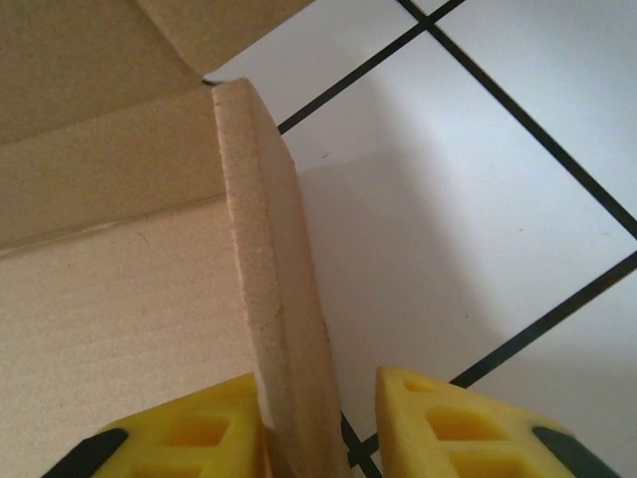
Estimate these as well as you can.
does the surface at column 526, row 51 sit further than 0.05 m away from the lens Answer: yes
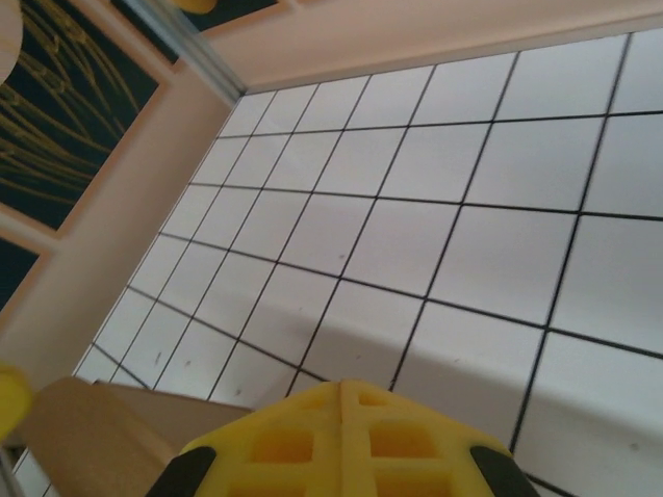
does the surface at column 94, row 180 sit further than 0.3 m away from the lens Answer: yes
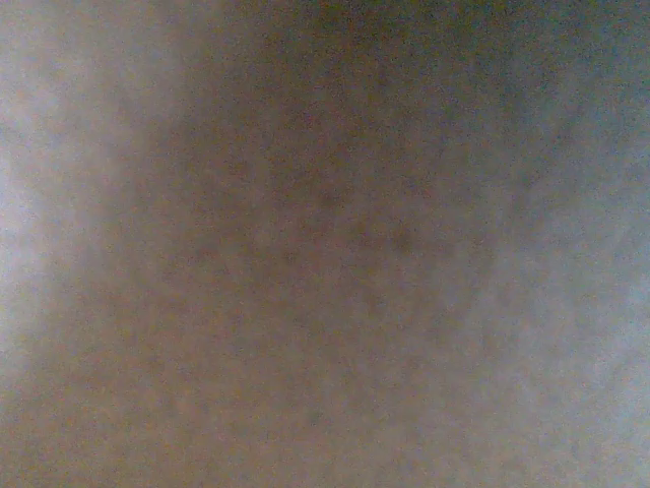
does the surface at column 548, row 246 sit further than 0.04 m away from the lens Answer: no
